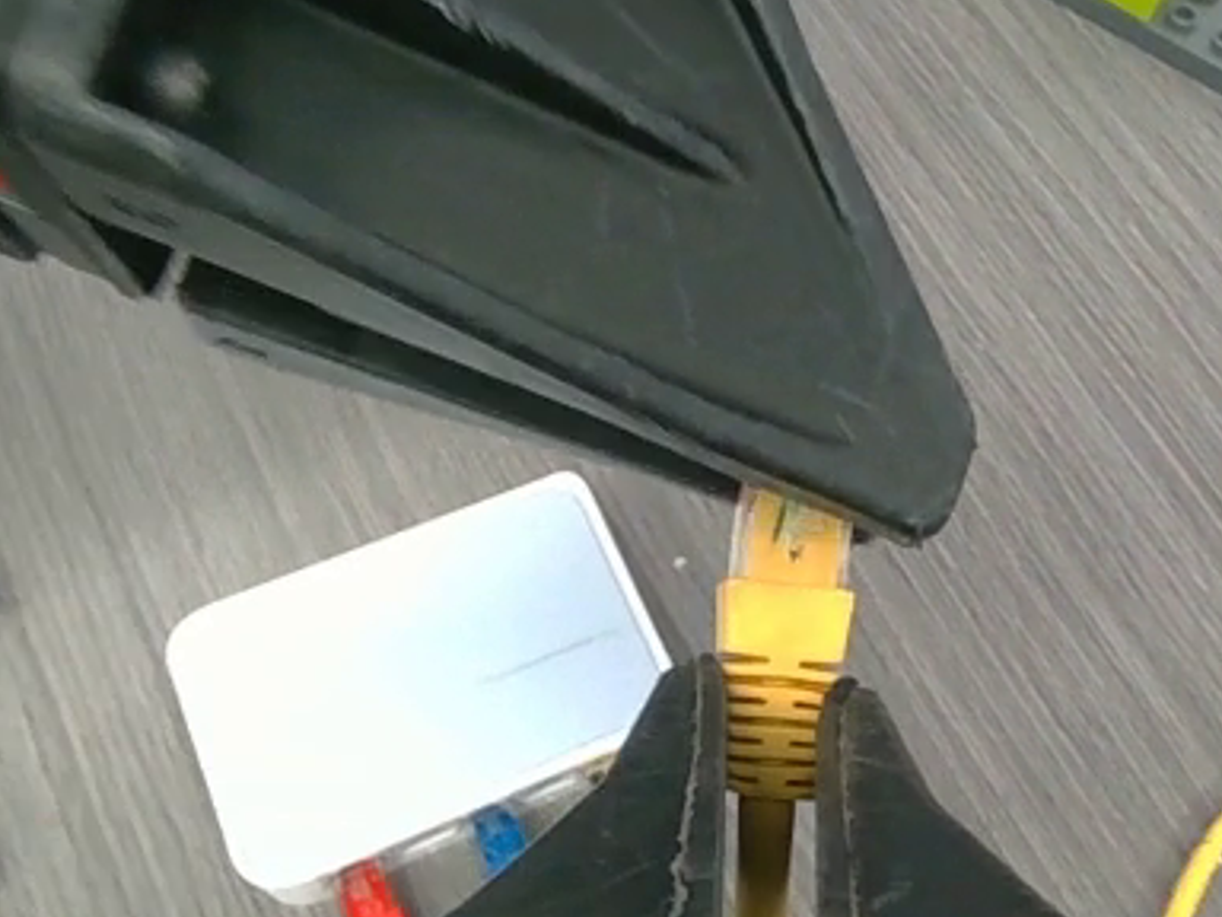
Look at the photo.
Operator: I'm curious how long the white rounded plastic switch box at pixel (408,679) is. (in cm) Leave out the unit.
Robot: 10.3
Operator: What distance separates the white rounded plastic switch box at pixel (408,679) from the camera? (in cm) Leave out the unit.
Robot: 31.3
